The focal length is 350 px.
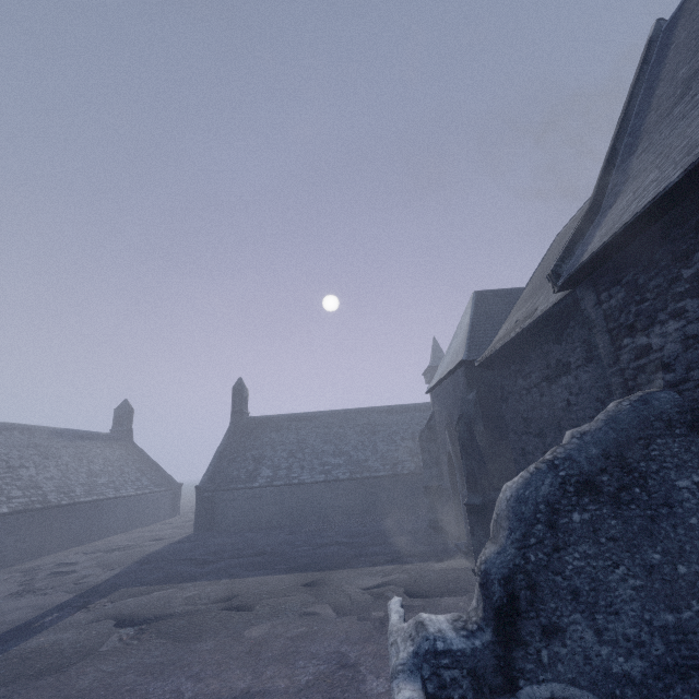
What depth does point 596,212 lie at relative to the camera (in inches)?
280

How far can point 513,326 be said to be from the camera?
34.2 ft

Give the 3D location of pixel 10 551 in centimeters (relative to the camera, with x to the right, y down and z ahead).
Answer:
(-1957, 1163, 2017)

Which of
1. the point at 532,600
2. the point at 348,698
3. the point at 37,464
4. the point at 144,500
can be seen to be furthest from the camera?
the point at 144,500

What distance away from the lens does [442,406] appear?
712 inches

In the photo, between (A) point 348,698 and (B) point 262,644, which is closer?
(A) point 348,698

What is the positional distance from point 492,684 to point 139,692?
7.25 metres

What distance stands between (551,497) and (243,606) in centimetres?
1075

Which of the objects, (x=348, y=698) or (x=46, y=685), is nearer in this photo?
(x=348, y=698)

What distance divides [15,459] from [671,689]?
34.0m

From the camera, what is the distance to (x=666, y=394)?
4.83 m

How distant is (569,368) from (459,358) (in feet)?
23.1

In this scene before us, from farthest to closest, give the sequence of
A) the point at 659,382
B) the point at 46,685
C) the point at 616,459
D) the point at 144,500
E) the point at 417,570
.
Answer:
the point at 144,500, the point at 417,570, the point at 46,685, the point at 659,382, the point at 616,459

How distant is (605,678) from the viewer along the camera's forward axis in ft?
12.9

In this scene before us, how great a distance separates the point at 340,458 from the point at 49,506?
1974cm

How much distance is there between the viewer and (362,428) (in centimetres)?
3212

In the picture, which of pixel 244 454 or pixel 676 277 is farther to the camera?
pixel 244 454

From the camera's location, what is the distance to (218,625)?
981 centimetres

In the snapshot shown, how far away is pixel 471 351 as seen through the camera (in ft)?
48.9

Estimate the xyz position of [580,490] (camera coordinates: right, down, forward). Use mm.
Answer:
(2992, 1832, 4527)

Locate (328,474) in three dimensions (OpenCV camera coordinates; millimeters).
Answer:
(-1663, 9767, 27297)

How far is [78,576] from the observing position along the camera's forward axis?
53.8 ft

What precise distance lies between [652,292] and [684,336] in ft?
2.59
